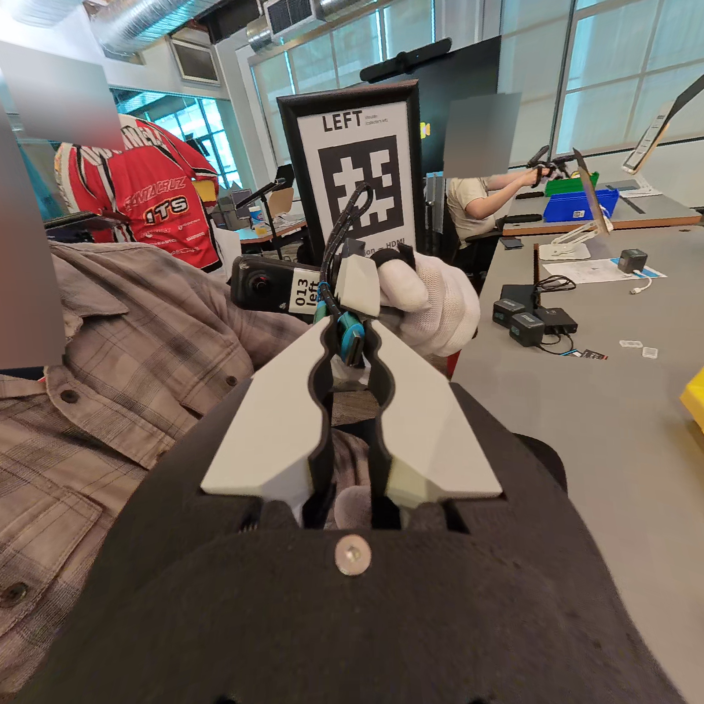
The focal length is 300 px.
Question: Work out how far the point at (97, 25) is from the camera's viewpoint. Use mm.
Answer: About 3344 millimetres.

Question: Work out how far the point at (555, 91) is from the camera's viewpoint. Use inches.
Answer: About 142 inches.

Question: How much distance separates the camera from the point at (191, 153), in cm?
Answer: About 154 centimetres.

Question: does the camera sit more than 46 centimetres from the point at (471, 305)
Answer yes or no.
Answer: No.

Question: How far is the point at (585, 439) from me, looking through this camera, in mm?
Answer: About 421 millimetres.

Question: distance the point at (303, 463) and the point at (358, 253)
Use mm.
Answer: About 142 millimetres.

